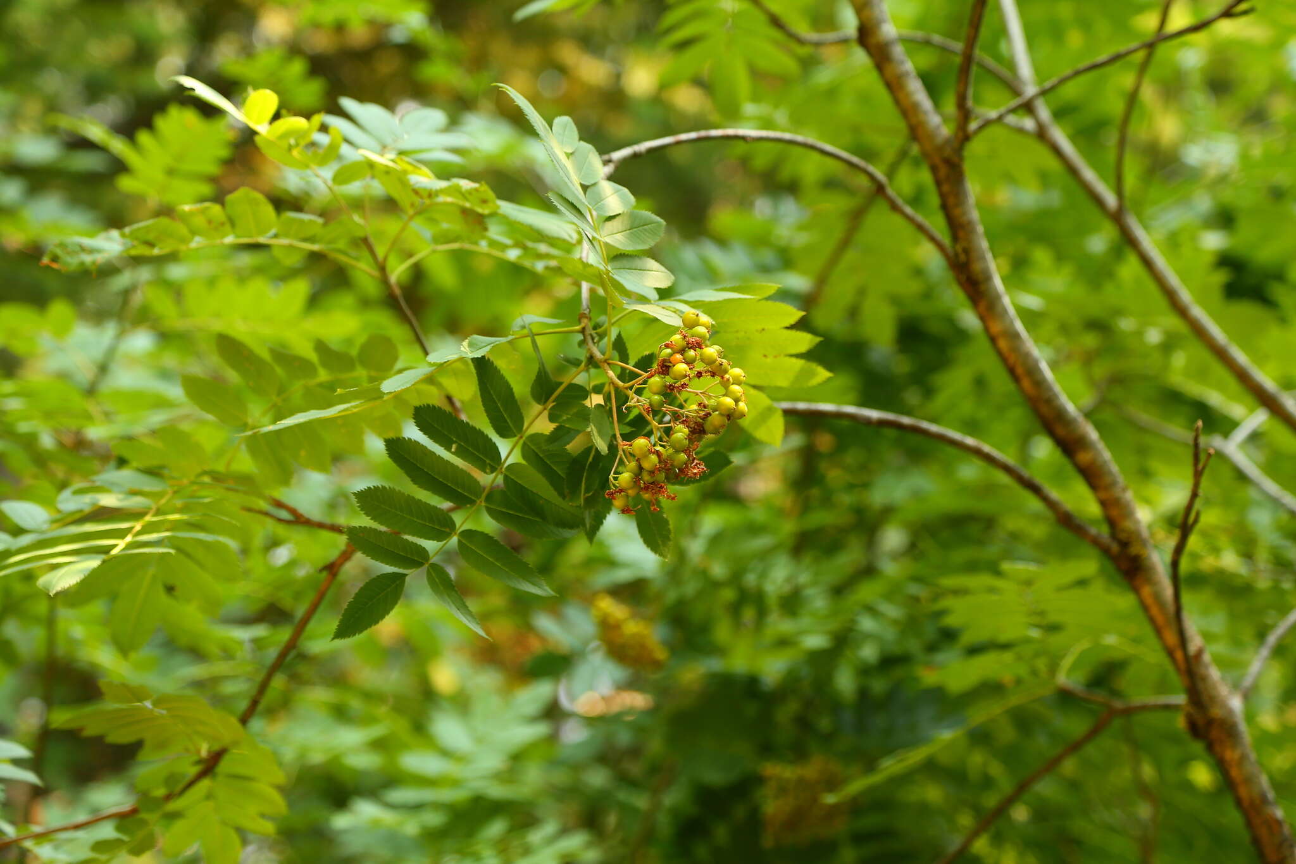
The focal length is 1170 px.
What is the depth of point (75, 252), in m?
0.563
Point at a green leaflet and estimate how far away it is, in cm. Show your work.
Pixel: (405, 513)
Edges: (354, 495), (454, 532)
Apparent size = √((454 − 354)² + (532 − 495)²) = 107 px
Physical size ≈ 4.2 cm
Distance from the camera = focal length × physical size / apparent size = 1170 × 4.2 / 107 = 45.9 cm
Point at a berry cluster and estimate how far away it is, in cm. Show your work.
Pixel: (677, 414)
Edges: (630, 513), (710, 321)
Apparent size = √((710 − 630)² + (513 − 321)²) = 208 px
Physical size ≈ 7.6 cm
Distance from the camera = focal length × physical size / apparent size = 1170 × 7.6 / 208 = 42.8 cm
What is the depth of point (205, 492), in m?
0.528
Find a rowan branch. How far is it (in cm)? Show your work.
Pixel: (792, 140)
Edges: (608, 153), (948, 244)
Apparent size = √((948 − 608)² + (244 − 153)²) = 352 px
Physical size ≈ 16.0 cm
Distance from the camera = focal length × physical size / apparent size = 1170 × 16.0 / 352 = 53.2 cm
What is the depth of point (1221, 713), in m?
0.544
